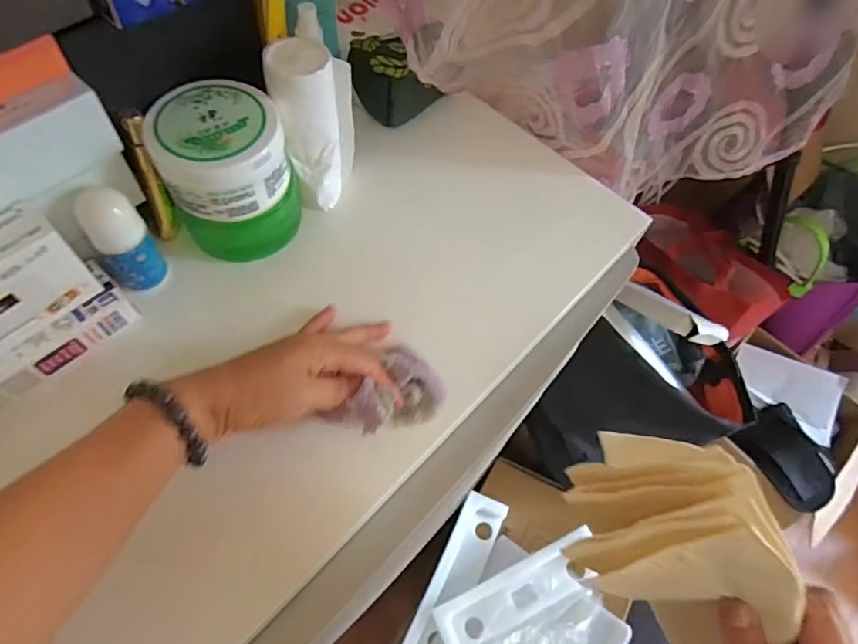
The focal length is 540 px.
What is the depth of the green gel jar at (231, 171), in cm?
43.3
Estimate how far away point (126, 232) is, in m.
0.39
